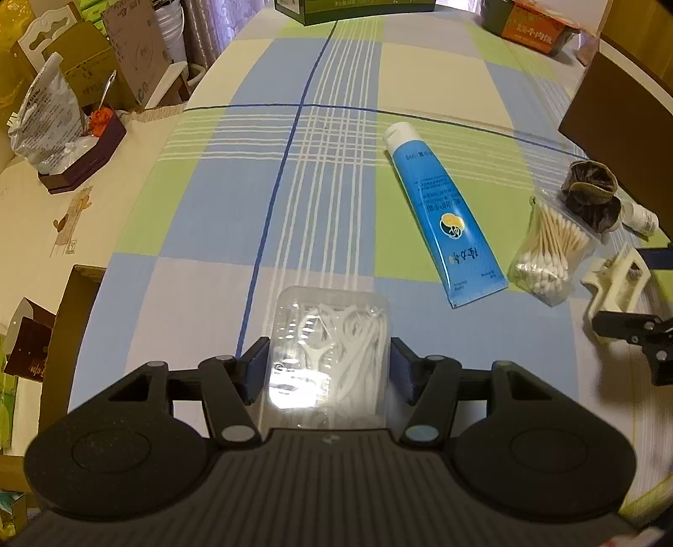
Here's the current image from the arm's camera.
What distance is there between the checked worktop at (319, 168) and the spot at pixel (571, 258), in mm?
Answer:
Estimated: 198mm.
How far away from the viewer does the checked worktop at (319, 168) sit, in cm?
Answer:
Roughly 22.9cm.
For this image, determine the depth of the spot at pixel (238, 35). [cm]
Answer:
It's roughly 34.6cm from the lens.
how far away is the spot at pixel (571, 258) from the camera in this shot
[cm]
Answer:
The camera is 17.5cm from the spot at pixel (571, 258).
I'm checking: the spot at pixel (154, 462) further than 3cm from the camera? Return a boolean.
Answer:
True
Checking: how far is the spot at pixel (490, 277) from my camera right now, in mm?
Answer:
Around 184mm.
